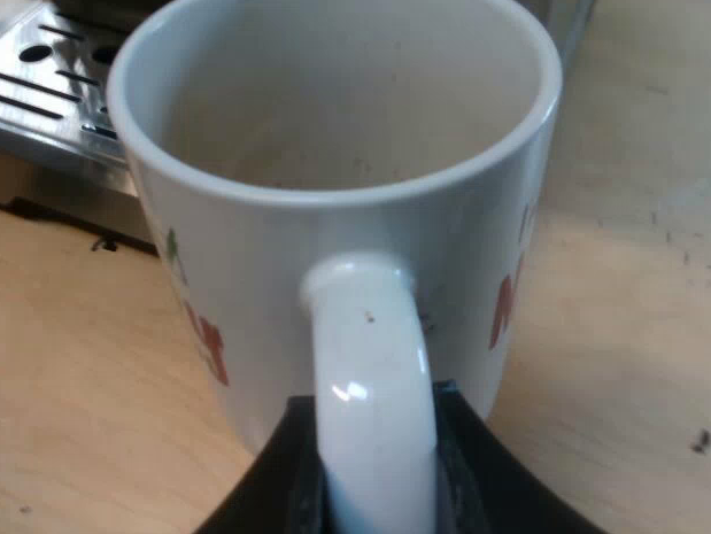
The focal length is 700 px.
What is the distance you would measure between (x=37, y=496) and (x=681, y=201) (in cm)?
37.9

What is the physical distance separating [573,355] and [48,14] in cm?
36.9

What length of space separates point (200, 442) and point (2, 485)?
8.5cm

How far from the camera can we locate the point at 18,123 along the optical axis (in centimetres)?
37.6

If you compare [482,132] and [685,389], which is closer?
[482,132]

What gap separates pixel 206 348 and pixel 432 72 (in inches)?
3.28

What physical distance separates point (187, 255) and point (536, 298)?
280 millimetres

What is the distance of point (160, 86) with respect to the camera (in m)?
0.147

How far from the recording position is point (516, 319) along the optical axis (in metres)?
0.365

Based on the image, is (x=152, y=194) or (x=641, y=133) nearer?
(x=152, y=194)

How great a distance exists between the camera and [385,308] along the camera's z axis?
0.339 ft

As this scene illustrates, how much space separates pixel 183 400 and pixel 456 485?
0.272 meters

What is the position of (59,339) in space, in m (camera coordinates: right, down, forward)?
(-0.148, 0.036, 0.356)

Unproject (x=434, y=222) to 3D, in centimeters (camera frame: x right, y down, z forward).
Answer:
(1.3, -0.7, 11.5)

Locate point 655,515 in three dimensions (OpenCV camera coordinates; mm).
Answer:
(129, 107, 300)

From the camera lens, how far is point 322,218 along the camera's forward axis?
10.9 cm

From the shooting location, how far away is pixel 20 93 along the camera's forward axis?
1.283 feet

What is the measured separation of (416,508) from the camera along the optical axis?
87 mm

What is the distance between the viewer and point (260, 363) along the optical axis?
0.141 m

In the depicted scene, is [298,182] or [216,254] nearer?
[216,254]

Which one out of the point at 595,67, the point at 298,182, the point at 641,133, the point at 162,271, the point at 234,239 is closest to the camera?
the point at 234,239

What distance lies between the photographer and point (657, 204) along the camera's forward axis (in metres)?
0.420

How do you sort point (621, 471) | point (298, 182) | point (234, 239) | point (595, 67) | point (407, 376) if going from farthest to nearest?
point (595, 67) > point (621, 471) > point (298, 182) > point (234, 239) > point (407, 376)
